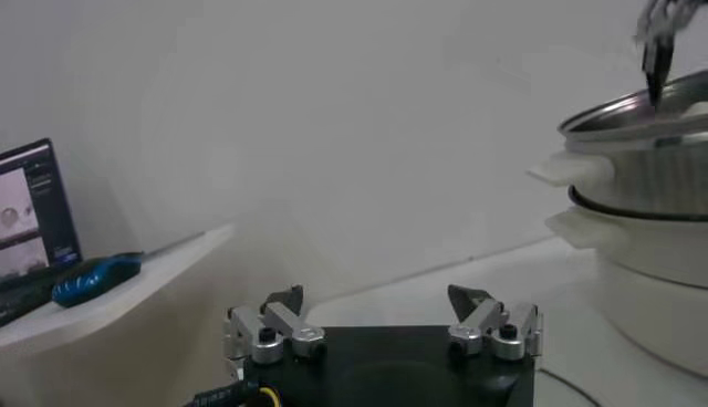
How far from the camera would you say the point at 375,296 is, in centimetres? 66.2 cm
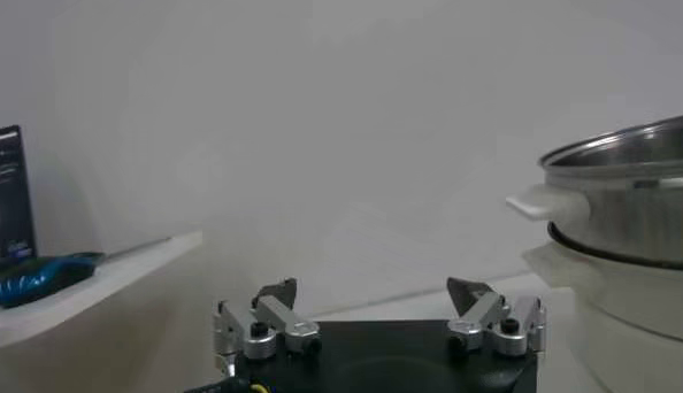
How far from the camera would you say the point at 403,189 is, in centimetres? 65.0 cm
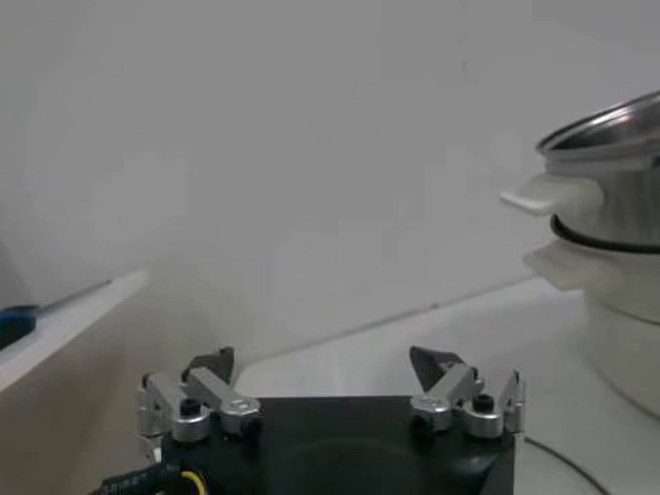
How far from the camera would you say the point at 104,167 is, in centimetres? 65.5 cm
